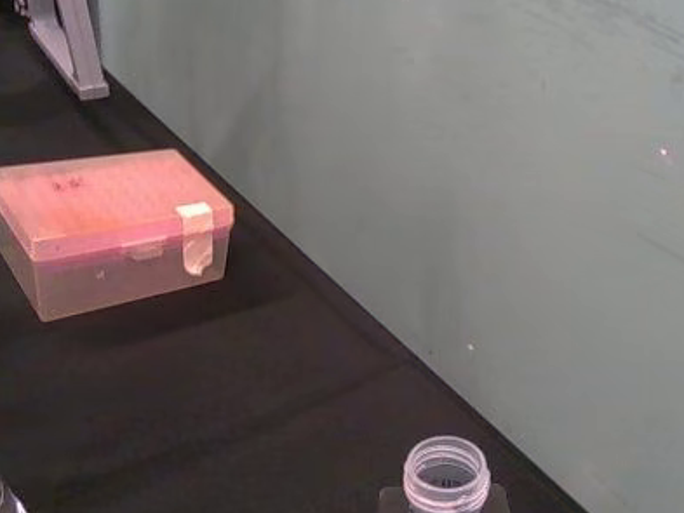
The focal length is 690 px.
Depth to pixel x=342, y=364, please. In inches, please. 16.1 inches.
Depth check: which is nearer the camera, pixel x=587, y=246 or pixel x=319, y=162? Pixel x=587, y=246.
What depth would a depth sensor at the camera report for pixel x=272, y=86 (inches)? 43.2 inches.
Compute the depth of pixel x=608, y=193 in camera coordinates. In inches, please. 26.7 inches.
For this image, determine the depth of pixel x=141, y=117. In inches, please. 24.3 inches.
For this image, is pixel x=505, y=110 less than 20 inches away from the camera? Nope.
